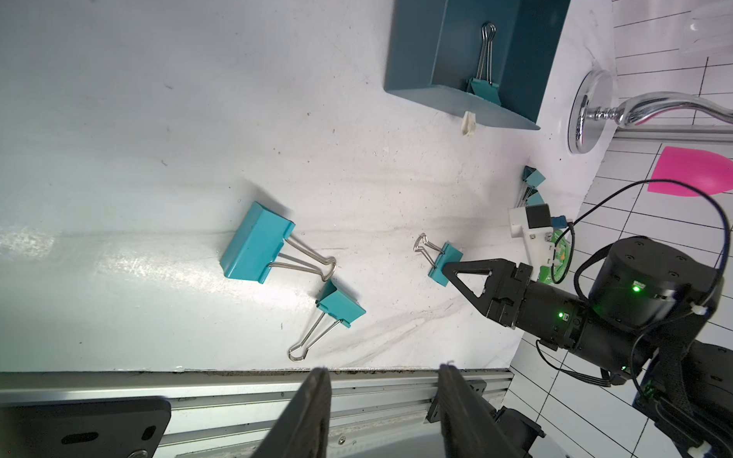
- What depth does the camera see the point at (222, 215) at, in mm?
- It's roughly 192 mm from the lens.
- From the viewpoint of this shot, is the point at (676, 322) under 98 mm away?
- no
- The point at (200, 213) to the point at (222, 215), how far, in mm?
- My estimate is 13 mm.
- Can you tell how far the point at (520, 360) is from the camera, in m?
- Looks like 0.745 m.
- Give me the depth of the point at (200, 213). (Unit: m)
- Close to 0.184 m.
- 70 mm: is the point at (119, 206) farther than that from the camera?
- yes
